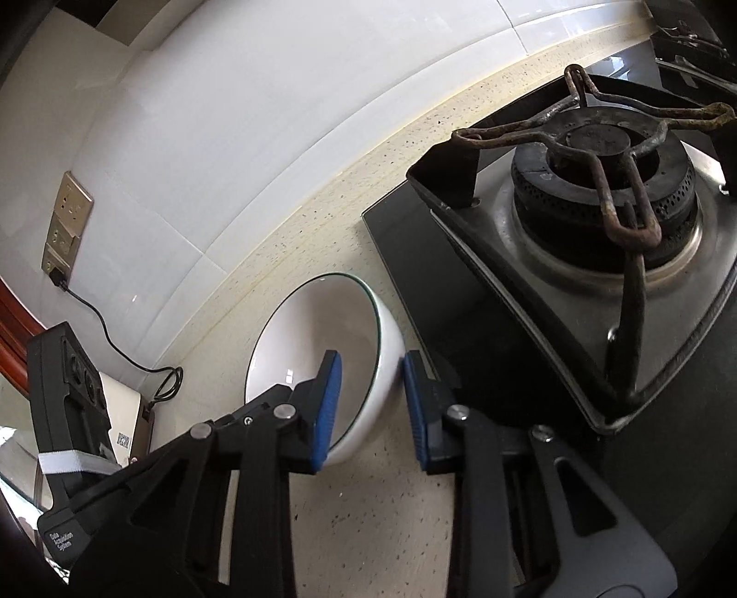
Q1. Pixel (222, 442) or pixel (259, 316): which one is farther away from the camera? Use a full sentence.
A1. Of pixel (222, 442) and pixel (259, 316), the one farther from the camera is pixel (259, 316).

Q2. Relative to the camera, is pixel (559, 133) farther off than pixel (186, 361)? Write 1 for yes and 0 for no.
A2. 0

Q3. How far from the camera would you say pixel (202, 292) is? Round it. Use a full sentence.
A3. Along the camera's viewing axis, pixel (202, 292) is 40 cm out.

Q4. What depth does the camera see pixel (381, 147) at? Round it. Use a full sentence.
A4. Relative to the camera, pixel (381, 147) sits at a depth of 33 cm.

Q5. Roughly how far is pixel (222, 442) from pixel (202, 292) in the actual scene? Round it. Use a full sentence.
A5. The direct distance between pixel (222, 442) and pixel (202, 292) works out to 41 cm.

